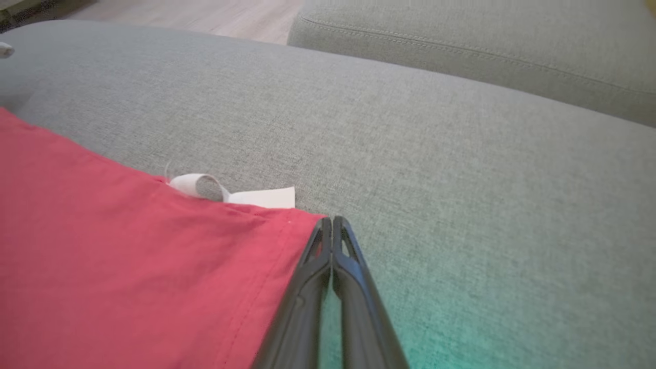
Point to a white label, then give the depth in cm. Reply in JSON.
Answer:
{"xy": [266, 199], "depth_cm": 12.8}

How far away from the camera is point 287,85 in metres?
0.192

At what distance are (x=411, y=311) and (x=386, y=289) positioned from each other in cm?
1.2

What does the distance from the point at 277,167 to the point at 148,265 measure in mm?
76

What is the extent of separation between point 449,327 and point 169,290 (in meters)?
0.111

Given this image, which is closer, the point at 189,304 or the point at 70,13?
the point at 189,304

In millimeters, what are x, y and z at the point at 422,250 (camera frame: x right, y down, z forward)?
(42, 21, 112)

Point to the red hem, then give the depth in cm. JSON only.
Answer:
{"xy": [128, 255], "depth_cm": 10.9}

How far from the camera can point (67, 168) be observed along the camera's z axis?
14.2 centimetres

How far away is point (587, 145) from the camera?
0.155 m

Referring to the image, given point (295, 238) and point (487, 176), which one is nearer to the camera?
point (295, 238)

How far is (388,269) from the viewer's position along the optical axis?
0.352 ft

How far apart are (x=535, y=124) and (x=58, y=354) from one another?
278mm

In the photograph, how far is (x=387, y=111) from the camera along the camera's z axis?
0.171 m

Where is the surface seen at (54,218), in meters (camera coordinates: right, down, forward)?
(-0.139, 0.007, 0.121)

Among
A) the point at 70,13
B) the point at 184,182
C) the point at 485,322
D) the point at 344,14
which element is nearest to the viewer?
the point at 485,322

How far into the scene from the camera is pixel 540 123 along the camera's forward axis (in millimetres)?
169

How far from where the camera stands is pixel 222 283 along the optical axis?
0.336 ft

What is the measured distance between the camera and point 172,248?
0.363 ft
